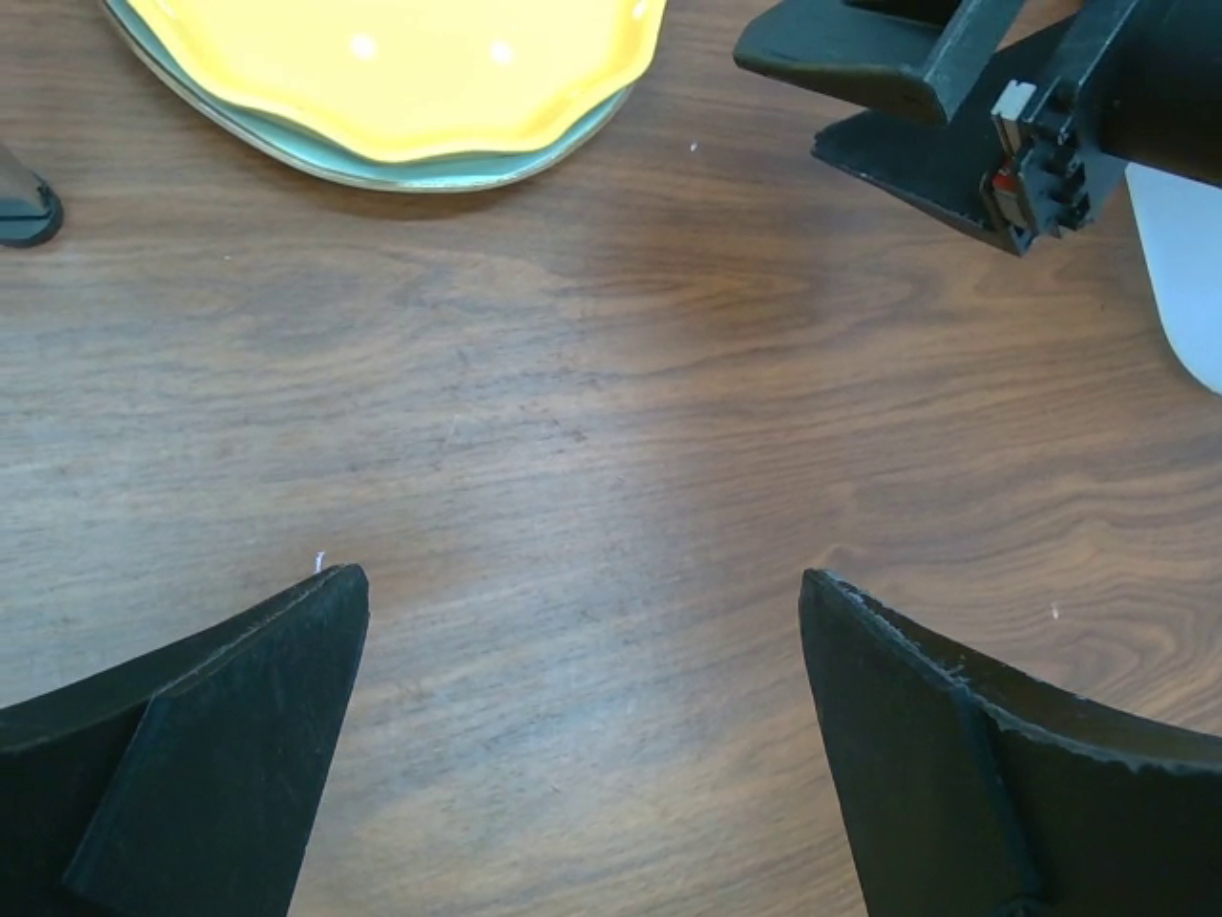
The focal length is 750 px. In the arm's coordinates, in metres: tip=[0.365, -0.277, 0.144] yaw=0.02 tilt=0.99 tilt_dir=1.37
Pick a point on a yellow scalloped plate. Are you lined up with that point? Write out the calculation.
Yellow scalloped plate: pixel (405, 81)
Spot straight below the gripper: (479, 567)
Offset right in the image ≈ -0.034 m
Offset up in the image ≈ 0.160 m
Image right, in the arm's axes = (cos(yaw), sin(yaw)) = (cos(0.02), sin(0.02)) = (1.000, 0.020)
Image up, in the arm's axes = (-sin(yaw), cos(yaw)) = (-0.020, 1.000)
Move = offset right × image right + offset up × image up = -0.034 × (1.000, 0.020) + 0.160 × (-0.020, 1.000) = (-0.037, 0.159) m
New position = tip + move = (0.365, -0.277) + (-0.037, 0.159) = (0.328, -0.118) m
Length of the move = √((-0.037)² + 0.159²) = 0.163 m
Lined up (within 0.02 m)? 0.163 ≥ 0.02, so no
